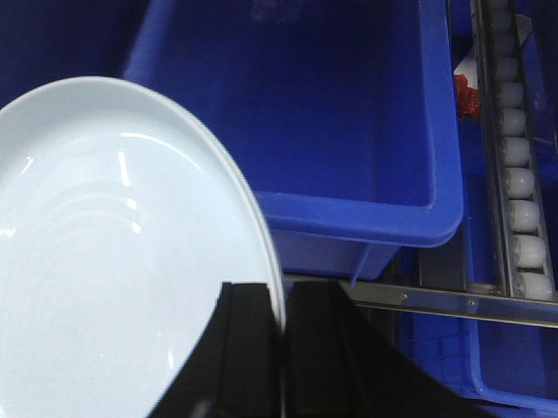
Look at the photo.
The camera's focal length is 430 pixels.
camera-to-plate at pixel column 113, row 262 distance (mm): 152
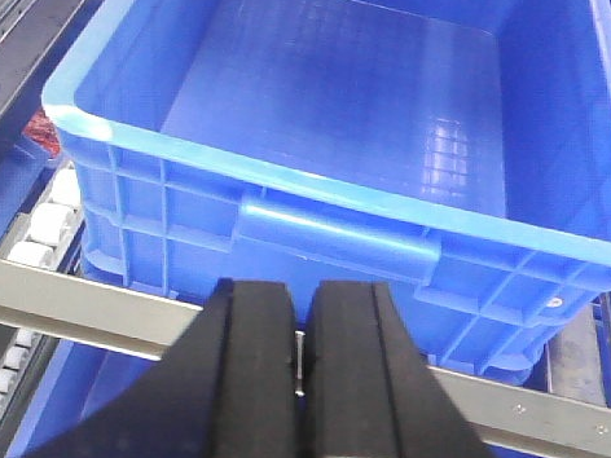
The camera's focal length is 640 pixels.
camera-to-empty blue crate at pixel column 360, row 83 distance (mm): 588
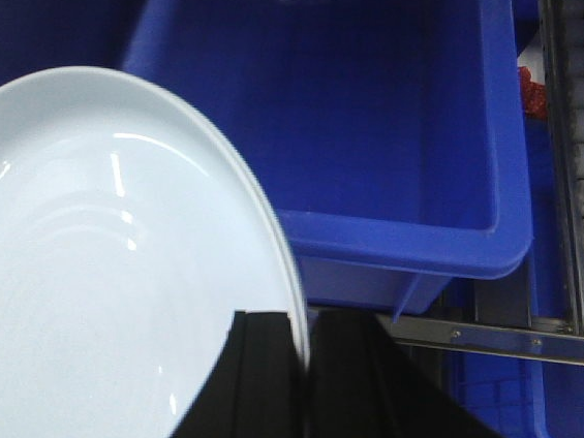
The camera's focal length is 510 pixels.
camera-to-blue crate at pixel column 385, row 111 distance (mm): 455
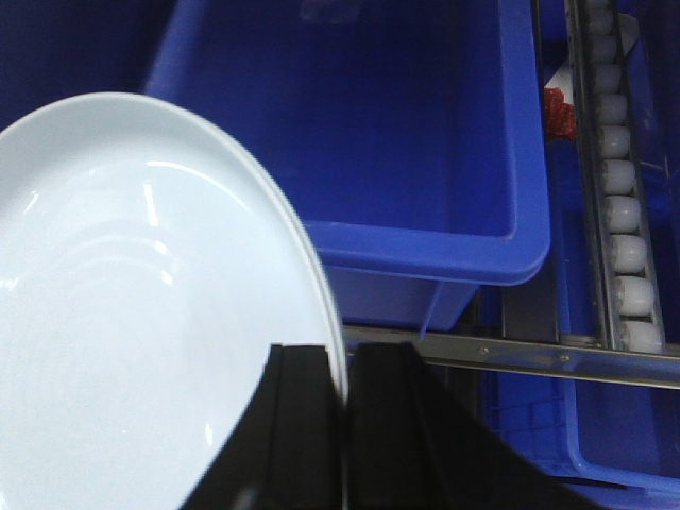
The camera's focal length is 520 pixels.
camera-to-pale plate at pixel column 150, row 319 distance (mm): 152
